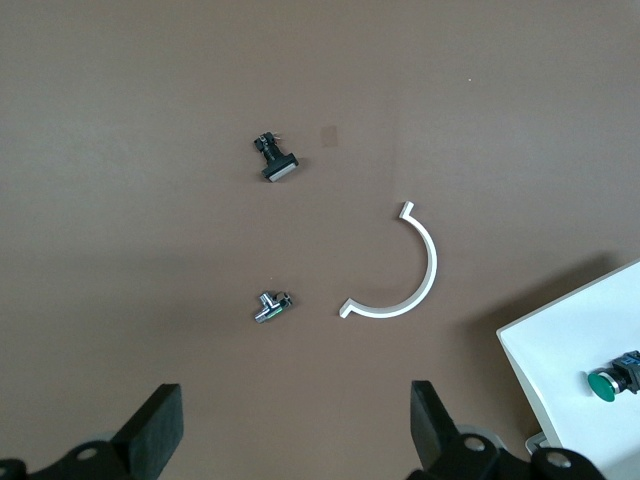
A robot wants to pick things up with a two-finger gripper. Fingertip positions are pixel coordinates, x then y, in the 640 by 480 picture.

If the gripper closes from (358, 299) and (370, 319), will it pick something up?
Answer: No

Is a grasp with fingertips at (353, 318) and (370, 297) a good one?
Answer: Yes

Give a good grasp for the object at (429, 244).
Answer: [[413, 282], [431, 293]]

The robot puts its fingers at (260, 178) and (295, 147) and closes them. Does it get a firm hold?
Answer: Yes

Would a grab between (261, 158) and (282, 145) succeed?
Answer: Yes

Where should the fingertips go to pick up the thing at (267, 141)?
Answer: [[253, 170], [287, 146]]

